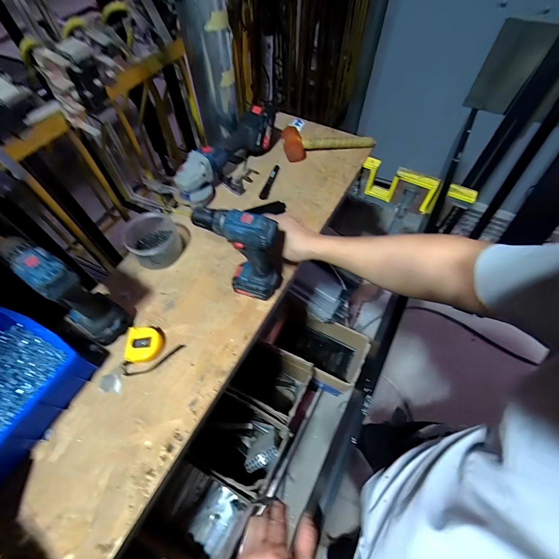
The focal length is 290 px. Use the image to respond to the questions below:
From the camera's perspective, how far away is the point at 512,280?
0.319 m

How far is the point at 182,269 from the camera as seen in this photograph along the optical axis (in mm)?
690

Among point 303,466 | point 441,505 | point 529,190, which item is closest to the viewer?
point 441,505

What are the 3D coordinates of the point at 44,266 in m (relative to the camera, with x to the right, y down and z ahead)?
(-0.338, -0.018, 0.420)

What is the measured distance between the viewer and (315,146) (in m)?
0.901

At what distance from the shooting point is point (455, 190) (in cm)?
82.3

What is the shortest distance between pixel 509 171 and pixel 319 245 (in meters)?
1.362

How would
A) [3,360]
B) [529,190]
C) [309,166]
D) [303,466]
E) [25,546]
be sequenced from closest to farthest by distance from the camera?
[25,546] → [3,360] → [309,166] → [303,466] → [529,190]

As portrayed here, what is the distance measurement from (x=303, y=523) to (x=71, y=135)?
0.882 metres

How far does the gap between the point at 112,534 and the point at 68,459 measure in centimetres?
14.0

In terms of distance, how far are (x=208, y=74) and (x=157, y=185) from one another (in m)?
0.355

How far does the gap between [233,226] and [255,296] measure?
0.659 ft

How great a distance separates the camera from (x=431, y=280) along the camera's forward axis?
1.391 feet

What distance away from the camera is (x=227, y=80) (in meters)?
0.785

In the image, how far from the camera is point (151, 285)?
0.664 meters

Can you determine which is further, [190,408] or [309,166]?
[309,166]

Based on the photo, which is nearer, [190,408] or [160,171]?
[190,408]

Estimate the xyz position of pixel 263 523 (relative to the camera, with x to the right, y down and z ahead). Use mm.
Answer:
(-20, 313, 375)

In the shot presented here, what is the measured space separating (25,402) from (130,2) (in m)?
0.891

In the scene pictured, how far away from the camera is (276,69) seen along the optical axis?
4.079ft

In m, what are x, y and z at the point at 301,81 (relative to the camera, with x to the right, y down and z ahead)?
(0.151, -1.385, 2.045)

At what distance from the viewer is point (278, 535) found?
1.150 feet

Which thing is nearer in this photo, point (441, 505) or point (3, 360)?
point (441, 505)
